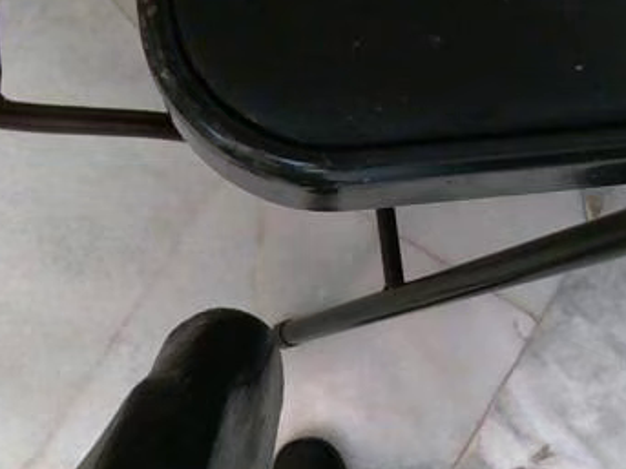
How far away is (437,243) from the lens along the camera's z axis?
65.3 centimetres

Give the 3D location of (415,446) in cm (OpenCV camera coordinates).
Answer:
(8.9, 18.5, 62.1)

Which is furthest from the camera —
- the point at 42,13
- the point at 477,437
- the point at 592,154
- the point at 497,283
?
the point at 42,13

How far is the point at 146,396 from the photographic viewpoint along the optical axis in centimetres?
7.6

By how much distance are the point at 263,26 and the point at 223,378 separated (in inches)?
7.50

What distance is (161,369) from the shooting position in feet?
0.276

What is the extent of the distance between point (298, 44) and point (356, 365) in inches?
16.89

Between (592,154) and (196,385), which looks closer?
(196,385)

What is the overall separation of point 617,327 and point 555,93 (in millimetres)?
459

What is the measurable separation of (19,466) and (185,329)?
2.038ft

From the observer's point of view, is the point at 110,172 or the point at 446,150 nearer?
the point at 446,150

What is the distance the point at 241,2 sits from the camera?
253mm

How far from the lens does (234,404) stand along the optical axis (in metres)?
0.077

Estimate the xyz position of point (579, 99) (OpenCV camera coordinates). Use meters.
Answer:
(0.086, -0.044, 0.235)

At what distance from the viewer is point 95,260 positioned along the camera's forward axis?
2.181 ft

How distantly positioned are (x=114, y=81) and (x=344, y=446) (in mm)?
384

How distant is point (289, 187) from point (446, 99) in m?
0.058

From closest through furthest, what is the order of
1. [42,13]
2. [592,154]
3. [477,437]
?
1. [592,154]
2. [477,437]
3. [42,13]

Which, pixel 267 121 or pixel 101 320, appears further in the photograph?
pixel 101 320

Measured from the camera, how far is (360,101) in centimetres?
24.1

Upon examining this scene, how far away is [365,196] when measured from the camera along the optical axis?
24.5 cm

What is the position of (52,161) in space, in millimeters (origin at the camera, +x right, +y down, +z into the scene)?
(-229, -63, 683)

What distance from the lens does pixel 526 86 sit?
237 mm
